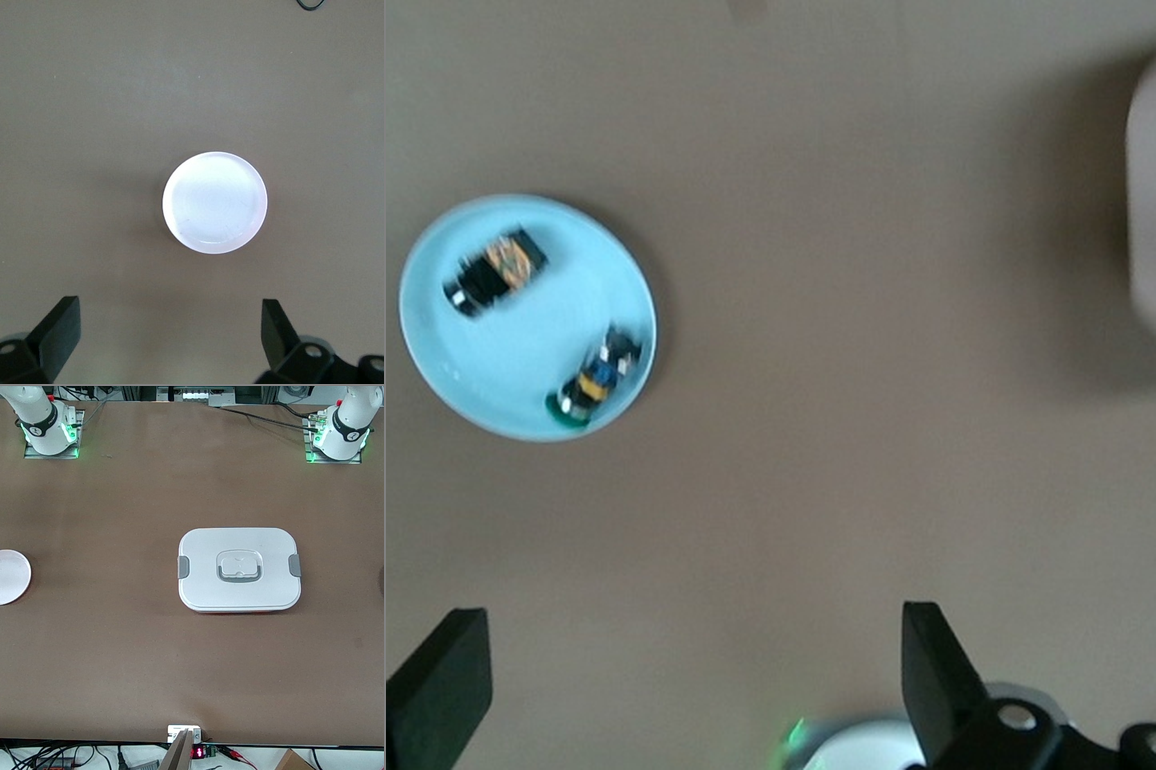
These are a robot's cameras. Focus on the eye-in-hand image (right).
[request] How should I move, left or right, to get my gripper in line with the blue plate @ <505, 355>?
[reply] left
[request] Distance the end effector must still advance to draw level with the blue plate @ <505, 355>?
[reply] 370 millimetres
